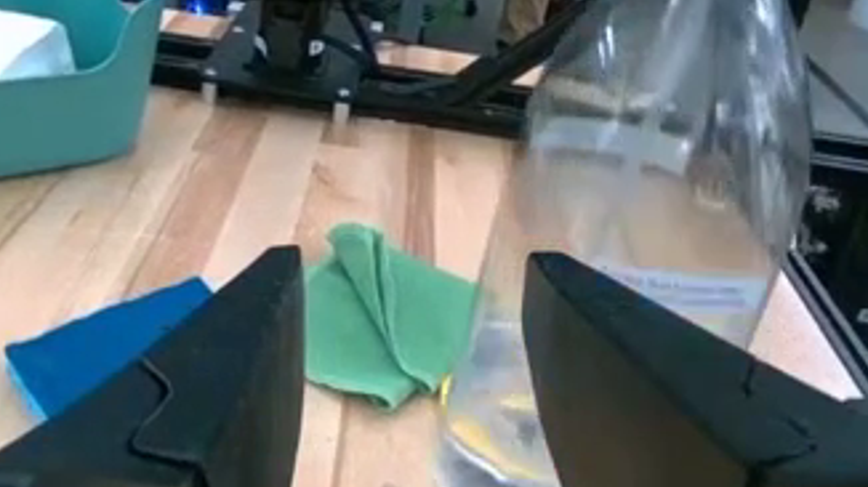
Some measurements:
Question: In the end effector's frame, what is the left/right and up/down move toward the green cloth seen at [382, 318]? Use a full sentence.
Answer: The sideways and vertical offset from the gripper's axis to the green cloth seen at [382, 318] is 0.8 cm right and 19.3 cm down.

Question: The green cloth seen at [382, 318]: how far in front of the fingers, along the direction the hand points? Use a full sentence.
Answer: The forward offset of the green cloth seen at [382, 318] from the gripper's fingertips along the gripper's pointing direction is 30.7 cm.

